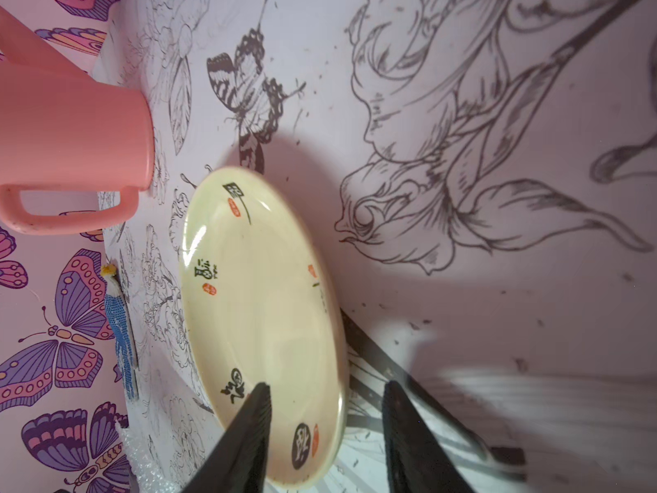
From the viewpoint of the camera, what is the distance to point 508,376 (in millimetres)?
78

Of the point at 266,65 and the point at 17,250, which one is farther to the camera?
the point at 17,250

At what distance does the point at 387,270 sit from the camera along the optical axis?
0.101m

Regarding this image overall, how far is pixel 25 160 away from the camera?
0.207m

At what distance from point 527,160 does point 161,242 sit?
0.997 ft

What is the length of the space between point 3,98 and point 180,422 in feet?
1.008

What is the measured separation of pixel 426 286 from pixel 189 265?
154 mm

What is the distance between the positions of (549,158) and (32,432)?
0.834 meters

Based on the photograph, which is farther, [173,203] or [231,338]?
[173,203]

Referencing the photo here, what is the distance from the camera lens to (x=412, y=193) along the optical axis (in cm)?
9.1

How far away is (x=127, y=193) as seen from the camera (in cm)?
26.9

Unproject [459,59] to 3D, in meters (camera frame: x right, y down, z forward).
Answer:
(0.037, -0.049, 0.077)

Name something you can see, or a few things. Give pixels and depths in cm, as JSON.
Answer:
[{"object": "plate", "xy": [262, 298], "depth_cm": 15.3}]

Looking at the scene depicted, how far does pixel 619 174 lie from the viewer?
0.059 m

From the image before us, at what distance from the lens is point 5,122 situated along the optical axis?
19.5cm

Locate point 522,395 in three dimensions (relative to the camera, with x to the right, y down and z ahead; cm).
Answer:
(5.3, 3.8, 7.7)

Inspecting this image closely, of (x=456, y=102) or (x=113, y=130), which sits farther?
(x=113, y=130)

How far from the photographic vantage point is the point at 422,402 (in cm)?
9.8
